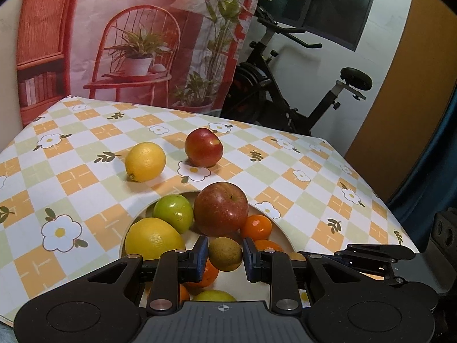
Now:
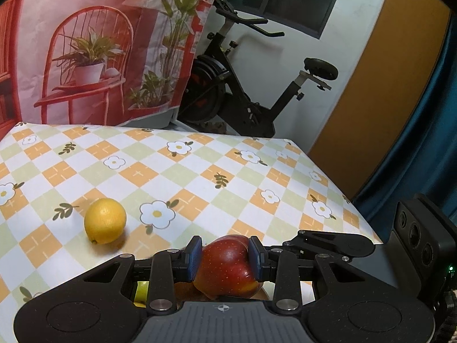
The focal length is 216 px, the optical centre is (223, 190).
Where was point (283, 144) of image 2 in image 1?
[317, 141]
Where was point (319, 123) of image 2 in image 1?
[354, 134]
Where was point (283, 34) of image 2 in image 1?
[320, 45]
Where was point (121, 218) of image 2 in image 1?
[161, 159]
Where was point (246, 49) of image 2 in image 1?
[286, 59]
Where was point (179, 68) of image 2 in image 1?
[223, 72]
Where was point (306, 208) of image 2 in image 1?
[336, 191]
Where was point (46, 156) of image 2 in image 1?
[95, 119]
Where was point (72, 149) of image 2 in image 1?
[120, 117]
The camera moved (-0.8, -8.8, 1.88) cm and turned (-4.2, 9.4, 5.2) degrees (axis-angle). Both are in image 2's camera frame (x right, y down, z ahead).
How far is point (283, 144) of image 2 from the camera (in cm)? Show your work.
In image 1: (317, 141)
Lens distortion: too large to triangulate
Estimated depth ~ 67.0 cm
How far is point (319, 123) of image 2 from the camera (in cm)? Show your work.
In image 1: (354, 134)
Lens distortion: too large to triangulate
Estimated depth ~ 134.4 cm
